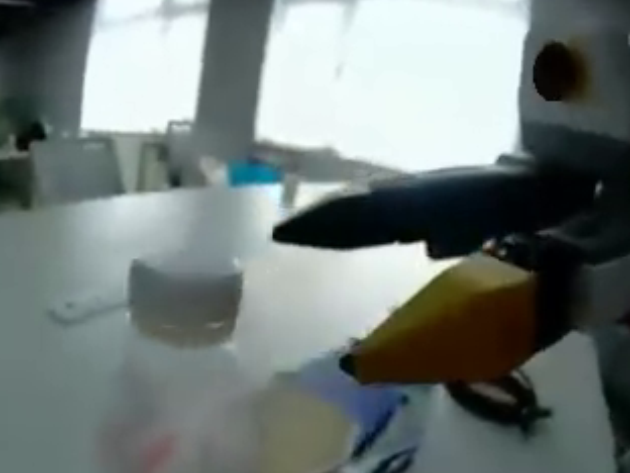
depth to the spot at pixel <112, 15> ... 3.62 meters.
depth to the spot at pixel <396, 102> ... 2.58 meters.
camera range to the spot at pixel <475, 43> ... 2.29 meters.
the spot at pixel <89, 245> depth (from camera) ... 0.66 meters.
